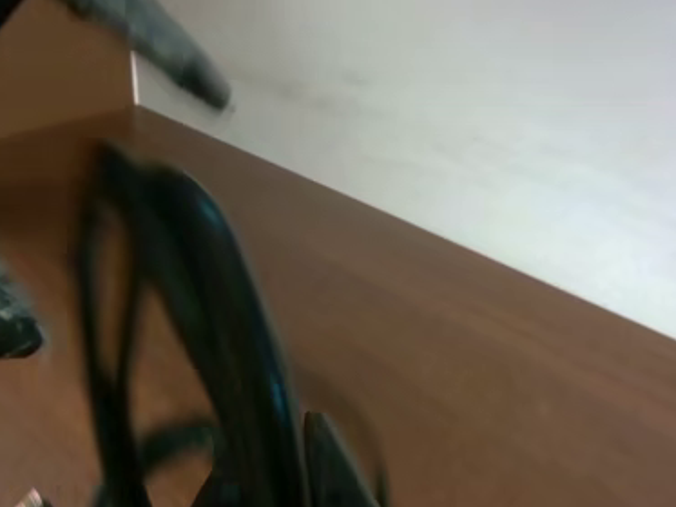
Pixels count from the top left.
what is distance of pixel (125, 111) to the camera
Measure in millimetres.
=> Roughly 1091 mm.
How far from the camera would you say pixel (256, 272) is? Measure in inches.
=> 27.0 in or so.
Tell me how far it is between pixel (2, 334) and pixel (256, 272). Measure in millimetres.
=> My estimate is 602 mm.
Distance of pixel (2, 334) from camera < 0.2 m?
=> Yes
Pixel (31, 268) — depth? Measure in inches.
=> Approximately 25.4 in.
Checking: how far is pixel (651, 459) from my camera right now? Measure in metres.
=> Estimated at 0.515 m.
